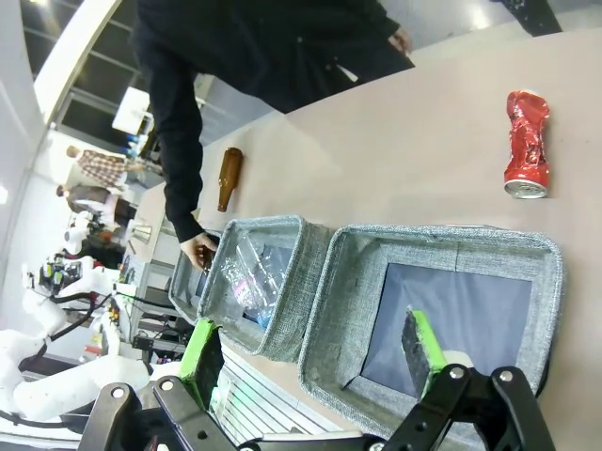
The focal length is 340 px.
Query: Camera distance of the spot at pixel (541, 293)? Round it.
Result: 11 in.
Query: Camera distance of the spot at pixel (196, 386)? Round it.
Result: 4 in.
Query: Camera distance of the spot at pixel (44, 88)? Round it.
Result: 168 in.
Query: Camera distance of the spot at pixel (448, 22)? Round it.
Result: 58 in.
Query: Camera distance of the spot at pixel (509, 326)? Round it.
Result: 12 in.
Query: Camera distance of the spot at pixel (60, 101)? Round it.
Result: 179 in.
